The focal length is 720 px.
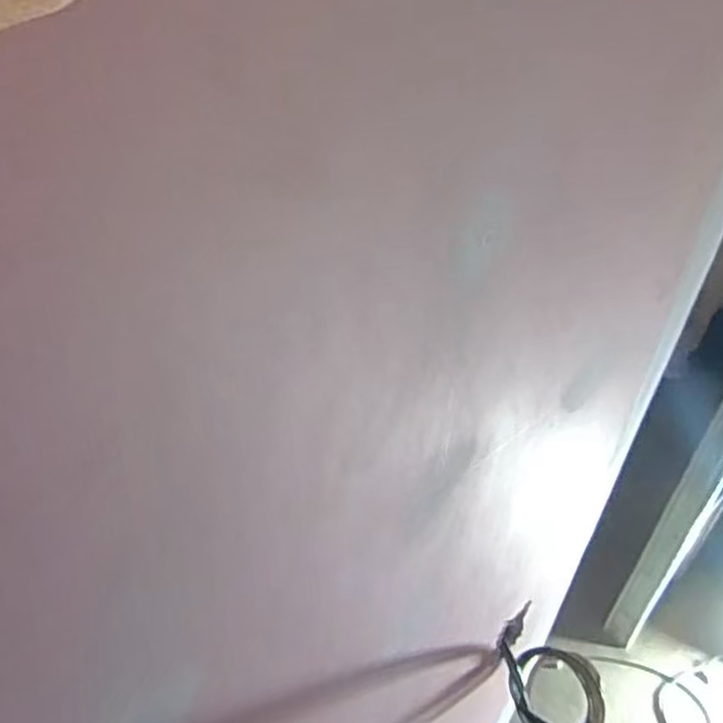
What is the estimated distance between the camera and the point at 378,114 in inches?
11.89

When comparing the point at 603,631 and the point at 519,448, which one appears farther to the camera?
the point at 603,631

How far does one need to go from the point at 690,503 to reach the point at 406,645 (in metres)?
1.661

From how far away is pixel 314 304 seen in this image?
323 millimetres

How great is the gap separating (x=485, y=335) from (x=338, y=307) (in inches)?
4.12

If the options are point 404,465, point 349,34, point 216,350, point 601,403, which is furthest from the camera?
point 601,403

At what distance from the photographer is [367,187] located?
0.312 metres

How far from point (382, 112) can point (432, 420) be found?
0.168 metres

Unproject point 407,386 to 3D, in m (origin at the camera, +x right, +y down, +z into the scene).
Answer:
(0.023, 0.012, 0.356)

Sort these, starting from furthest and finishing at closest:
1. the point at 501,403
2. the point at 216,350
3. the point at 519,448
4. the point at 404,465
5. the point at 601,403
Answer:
the point at 601,403
the point at 519,448
the point at 501,403
the point at 404,465
the point at 216,350

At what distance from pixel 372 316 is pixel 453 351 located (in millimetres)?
63

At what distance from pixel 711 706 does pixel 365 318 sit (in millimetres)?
2438

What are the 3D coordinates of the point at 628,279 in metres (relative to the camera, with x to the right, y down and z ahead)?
(0.189, -0.058, 0.504)

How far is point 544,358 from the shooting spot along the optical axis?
18.59 inches

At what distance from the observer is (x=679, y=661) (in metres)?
2.328

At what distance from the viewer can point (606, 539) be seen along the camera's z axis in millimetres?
2270

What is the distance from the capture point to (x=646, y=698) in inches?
87.42

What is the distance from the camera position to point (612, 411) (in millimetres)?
643

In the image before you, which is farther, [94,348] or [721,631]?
[721,631]

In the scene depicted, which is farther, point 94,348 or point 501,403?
point 501,403

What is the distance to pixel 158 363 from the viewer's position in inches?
12.18

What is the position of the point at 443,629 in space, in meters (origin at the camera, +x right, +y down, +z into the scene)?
(0.071, 0.231, 0.620)

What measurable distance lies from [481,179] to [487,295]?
0.214 ft
